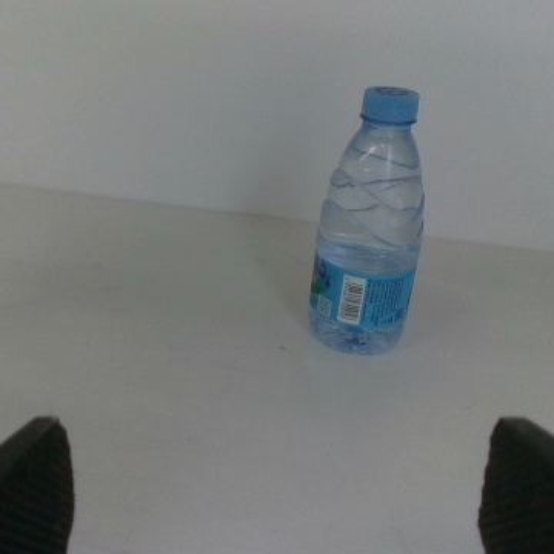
If the photo is cropped starting at the lower edge, would the bottle at (371, 225) be removed before the blue cap at (388, 102)?

yes

If the bottle at (371, 225) had to be moved to sit on the centre marker, should it go right or left?

left

Compared with the spot now at the image centre, does the bottle at (371, 225) slip out of the picture later or earlier when the camera turns left?

earlier

Is there more horizontal room between the blue cap at (388, 102) and the left edge of the photo than between it and the right edge?

yes

